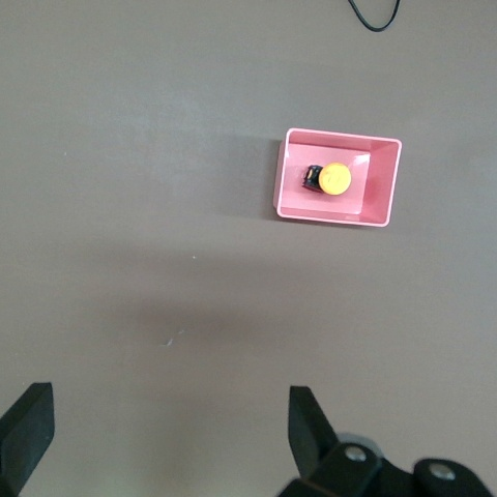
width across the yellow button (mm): 37
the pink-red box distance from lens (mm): 558
